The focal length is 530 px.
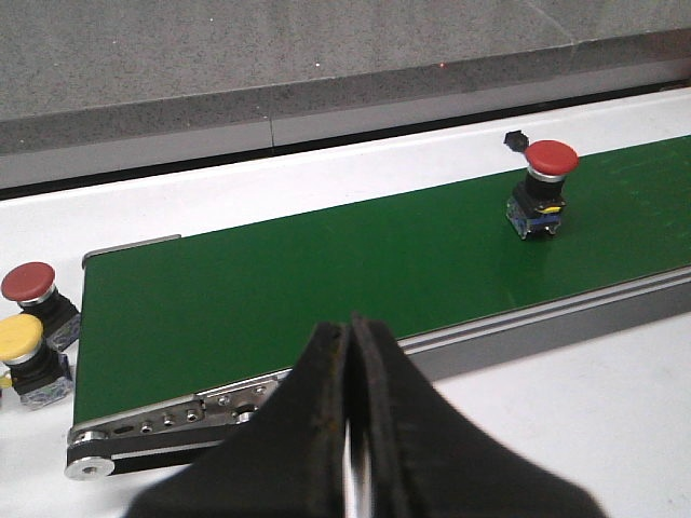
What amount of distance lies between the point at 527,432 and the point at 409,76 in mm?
395

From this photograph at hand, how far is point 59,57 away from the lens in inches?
24.41

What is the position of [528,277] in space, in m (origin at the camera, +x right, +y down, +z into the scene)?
(0.142, 0.032, 0.418)

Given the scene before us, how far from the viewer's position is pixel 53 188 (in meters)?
0.599

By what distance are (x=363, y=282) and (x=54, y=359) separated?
242mm

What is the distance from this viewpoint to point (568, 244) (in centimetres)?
44.5

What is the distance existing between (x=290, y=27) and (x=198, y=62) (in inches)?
5.30

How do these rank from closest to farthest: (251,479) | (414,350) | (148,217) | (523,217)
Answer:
(251,479)
(414,350)
(523,217)
(148,217)

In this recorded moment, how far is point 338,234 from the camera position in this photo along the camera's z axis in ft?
1.491

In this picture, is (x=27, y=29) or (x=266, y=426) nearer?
(x=266, y=426)

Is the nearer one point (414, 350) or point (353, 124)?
point (414, 350)

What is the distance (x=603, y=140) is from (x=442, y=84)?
0.695ft

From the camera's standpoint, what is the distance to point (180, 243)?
0.447m

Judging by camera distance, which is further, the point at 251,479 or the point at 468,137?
the point at 468,137

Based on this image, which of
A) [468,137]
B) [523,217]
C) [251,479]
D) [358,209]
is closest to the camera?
[251,479]

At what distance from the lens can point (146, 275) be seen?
1.383 ft

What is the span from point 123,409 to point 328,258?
0.600ft

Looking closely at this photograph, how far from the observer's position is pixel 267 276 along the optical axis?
0.421 metres

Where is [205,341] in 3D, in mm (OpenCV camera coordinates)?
(-100, 74, 378)

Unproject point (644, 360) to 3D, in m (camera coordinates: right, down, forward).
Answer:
(0.249, 0.104, 0.450)

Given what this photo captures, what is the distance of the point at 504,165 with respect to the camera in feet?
2.056

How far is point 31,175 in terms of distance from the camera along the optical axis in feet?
1.920

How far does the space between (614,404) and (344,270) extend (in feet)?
0.774
